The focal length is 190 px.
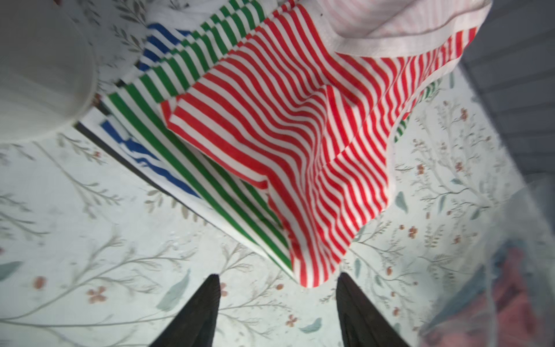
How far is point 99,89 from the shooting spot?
137mm

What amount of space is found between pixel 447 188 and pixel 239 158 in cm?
32.7

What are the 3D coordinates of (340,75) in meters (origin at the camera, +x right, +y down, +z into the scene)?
(0.048, -0.068, 0.146)

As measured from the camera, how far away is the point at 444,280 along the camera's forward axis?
29.3 cm

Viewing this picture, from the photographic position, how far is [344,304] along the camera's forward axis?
8.3 cm

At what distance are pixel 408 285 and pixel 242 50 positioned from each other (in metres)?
0.326

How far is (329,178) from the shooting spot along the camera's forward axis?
151mm

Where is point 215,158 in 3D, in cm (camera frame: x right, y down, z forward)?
(-3.7, -0.8, 11.6)

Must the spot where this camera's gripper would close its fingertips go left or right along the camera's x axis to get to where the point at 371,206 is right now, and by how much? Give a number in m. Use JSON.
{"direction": "right", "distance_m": 0.077}

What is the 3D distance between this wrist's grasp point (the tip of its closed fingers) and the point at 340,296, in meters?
0.030

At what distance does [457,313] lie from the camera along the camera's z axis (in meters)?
0.302

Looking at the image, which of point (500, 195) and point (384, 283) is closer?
point (384, 283)

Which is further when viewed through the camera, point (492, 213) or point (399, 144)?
point (492, 213)

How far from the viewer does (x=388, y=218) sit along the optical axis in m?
0.246

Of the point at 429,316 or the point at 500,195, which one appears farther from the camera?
the point at 500,195

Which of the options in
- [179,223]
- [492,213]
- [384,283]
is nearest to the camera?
[179,223]

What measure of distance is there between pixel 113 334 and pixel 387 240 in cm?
28.3

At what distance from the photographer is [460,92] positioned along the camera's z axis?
29.4cm

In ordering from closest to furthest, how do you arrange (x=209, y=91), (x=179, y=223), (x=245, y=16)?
(x=209, y=91) < (x=245, y=16) < (x=179, y=223)

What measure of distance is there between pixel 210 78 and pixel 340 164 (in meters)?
0.108

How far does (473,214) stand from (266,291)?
14.16 inches

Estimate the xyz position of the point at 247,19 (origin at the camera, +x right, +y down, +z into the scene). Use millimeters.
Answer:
(-21, -101, 136)

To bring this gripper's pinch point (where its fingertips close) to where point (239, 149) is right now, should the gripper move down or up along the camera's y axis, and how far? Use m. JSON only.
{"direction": "up", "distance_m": 0.064}

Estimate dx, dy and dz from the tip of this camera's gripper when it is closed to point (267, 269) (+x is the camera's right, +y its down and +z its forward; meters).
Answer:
(-0.010, 0.037, 0.093)

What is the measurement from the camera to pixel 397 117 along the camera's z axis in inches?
6.51

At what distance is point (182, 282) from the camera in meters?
0.160

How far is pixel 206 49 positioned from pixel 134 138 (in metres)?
0.070
